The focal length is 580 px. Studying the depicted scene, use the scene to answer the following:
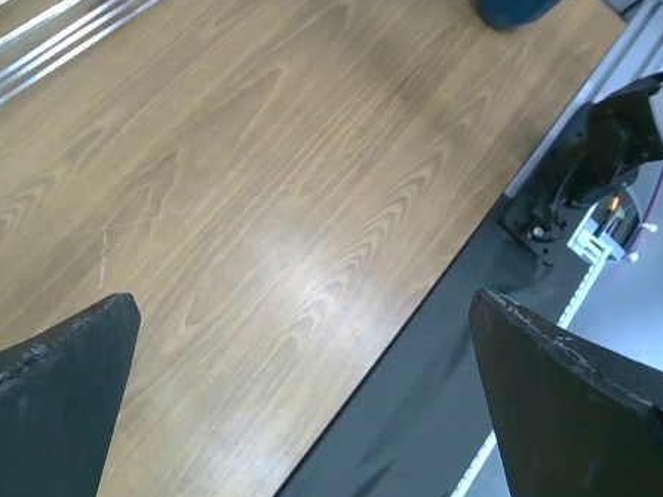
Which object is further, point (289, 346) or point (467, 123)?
point (467, 123)

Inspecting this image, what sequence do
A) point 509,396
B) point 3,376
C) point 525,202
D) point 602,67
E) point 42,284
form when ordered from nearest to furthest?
point 3,376
point 509,396
point 42,284
point 525,202
point 602,67

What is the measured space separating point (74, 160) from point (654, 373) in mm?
469

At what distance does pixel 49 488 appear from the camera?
3.93 inches

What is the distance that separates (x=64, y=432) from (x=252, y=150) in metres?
0.436

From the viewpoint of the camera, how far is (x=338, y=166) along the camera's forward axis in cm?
54.6

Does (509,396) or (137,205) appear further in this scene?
(137,205)

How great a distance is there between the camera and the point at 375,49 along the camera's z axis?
592 millimetres

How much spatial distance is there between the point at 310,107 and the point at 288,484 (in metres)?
0.335

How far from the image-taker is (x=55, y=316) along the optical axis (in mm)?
439

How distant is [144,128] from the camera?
0.496m

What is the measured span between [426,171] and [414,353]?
0.589 feet

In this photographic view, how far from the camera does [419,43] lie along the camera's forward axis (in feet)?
2.004

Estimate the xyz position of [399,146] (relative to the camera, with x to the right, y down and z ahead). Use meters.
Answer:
(0.067, -0.101, 0.573)

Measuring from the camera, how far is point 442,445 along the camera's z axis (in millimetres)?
510

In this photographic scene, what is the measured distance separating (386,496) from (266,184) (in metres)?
0.284

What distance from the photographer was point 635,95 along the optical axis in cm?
48.2

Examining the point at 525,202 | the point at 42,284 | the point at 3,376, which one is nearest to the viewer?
the point at 3,376

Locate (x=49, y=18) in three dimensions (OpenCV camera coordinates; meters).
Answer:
(-0.246, -0.200, 0.488)

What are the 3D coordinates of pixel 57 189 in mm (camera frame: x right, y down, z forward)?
(-224, -48, 461)

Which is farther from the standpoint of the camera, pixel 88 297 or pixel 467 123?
pixel 467 123

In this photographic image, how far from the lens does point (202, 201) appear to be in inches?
19.58

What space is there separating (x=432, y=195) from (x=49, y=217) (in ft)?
1.136
